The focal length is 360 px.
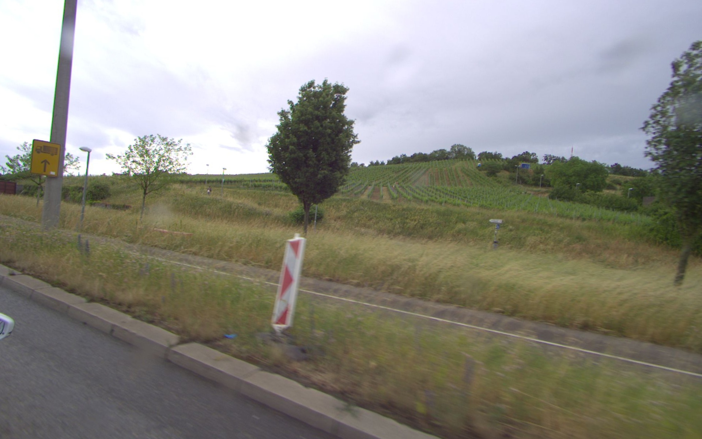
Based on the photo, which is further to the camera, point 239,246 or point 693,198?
point 239,246

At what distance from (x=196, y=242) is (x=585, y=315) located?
12.9 meters

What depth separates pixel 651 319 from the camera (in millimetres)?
7667

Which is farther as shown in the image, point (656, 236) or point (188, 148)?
point (656, 236)

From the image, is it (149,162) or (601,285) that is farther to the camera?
(149,162)

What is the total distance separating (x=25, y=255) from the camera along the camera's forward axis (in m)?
6.67

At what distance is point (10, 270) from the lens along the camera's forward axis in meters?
6.05

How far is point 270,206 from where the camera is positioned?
44787 mm

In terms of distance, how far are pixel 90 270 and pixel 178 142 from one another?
1793 cm

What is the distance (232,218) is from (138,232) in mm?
19266

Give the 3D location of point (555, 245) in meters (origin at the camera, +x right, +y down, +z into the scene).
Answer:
(16.21, 1.22, 28.80)

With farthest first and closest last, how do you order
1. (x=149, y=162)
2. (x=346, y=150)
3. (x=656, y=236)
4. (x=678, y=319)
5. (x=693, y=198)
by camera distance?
(x=656, y=236) > (x=149, y=162) > (x=346, y=150) > (x=693, y=198) > (x=678, y=319)

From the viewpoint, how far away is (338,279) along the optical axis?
10.8 meters

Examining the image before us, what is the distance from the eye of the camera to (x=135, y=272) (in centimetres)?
590

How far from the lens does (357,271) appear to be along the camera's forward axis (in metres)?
10.8

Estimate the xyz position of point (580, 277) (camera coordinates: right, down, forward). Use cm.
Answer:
(660, 134, 1047)

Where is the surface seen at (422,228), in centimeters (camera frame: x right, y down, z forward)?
(666, -8, 3460)

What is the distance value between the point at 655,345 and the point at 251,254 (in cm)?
1120

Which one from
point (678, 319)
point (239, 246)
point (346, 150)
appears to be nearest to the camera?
point (678, 319)

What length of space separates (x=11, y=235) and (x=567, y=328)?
12666 millimetres

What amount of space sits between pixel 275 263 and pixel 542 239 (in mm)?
25241

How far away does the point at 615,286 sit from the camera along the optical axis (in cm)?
914

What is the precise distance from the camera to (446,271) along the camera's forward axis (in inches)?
409
